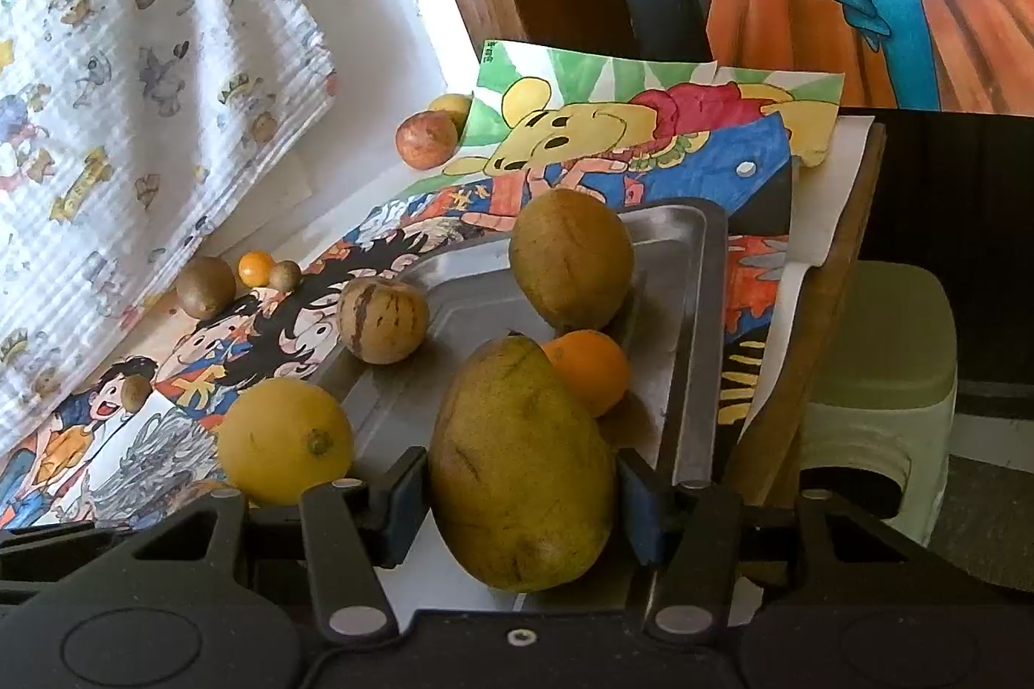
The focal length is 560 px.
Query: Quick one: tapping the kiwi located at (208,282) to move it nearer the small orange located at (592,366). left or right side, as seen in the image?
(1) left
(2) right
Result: 1
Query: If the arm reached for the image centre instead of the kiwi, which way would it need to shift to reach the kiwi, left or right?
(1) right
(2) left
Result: 2
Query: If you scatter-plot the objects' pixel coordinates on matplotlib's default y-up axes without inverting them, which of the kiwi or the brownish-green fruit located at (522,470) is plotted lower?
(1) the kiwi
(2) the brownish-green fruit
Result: 1
